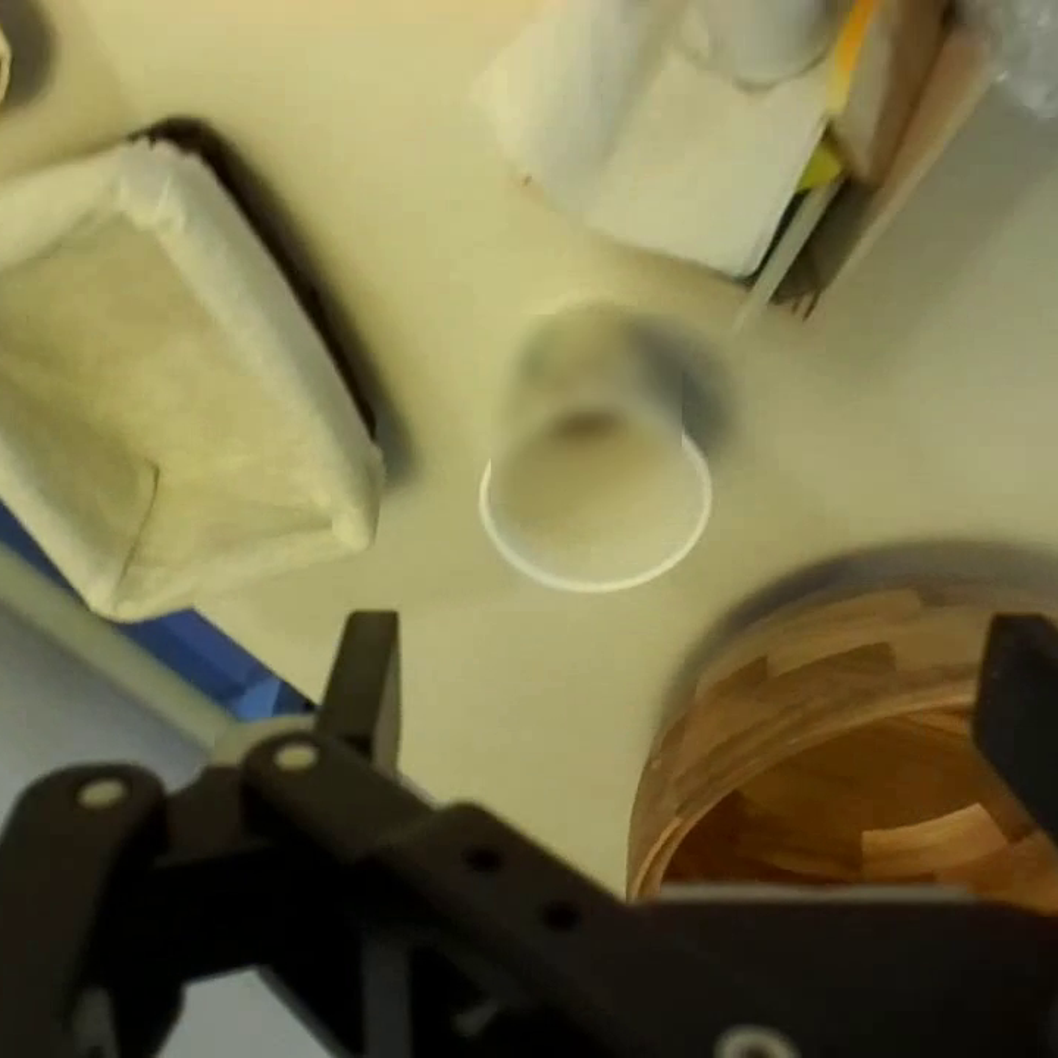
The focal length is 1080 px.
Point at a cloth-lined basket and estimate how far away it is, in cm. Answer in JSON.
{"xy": [150, 397], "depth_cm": 50.7}
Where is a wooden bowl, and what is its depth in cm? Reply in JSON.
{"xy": [782, 706], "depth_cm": 45.8}
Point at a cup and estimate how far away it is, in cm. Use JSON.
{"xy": [595, 501], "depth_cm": 54.2}
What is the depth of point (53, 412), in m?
0.486
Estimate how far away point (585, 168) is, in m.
0.371
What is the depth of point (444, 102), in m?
0.436
